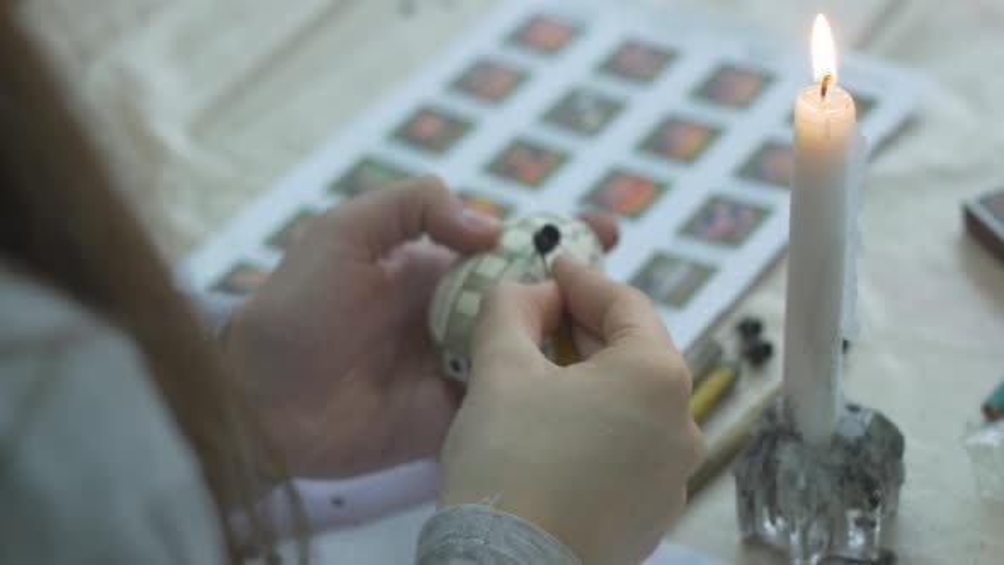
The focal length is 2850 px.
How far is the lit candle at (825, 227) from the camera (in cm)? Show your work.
Opposite edges: (828, 21), (812, 444)
Real span ≈ 13.0 cm
Span in the image = √((828 - 812)² + (444 - 21)²) = 423 px
Distance = focal length · real span / span in the image = 2850 · 13.0 / 423 = 87.6 cm
